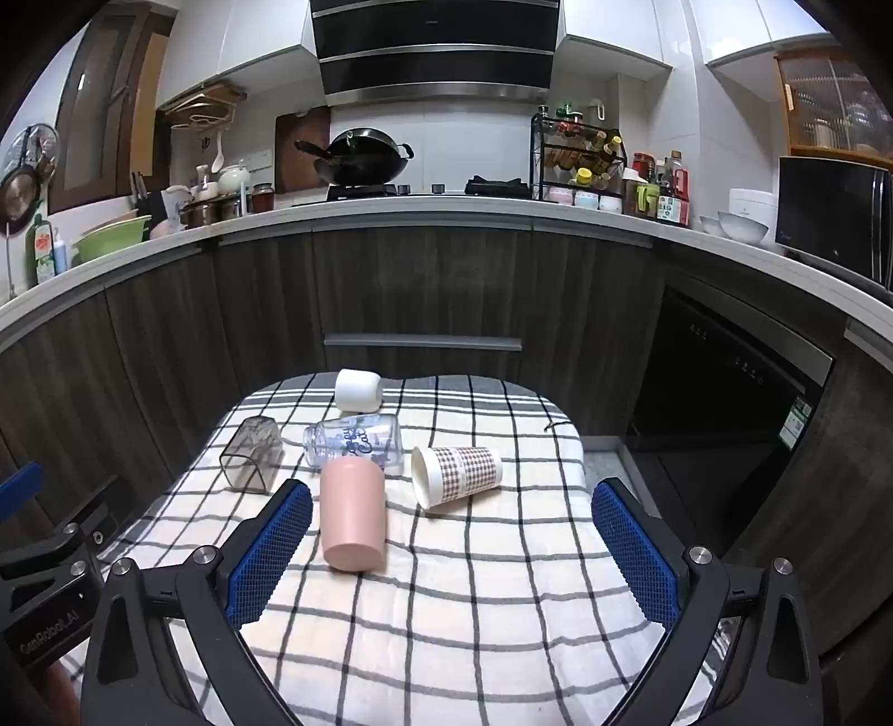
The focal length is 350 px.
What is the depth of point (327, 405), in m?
0.57
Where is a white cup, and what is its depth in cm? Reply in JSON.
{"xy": [359, 390], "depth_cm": 52.1}
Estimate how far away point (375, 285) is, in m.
0.91
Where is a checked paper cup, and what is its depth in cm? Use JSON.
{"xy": [454, 475], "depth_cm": 36.6}
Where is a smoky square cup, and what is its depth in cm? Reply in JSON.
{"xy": [251, 455], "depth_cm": 35.9}
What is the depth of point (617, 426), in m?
1.10
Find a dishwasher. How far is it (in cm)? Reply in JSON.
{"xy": [725, 381], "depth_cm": 56.9}
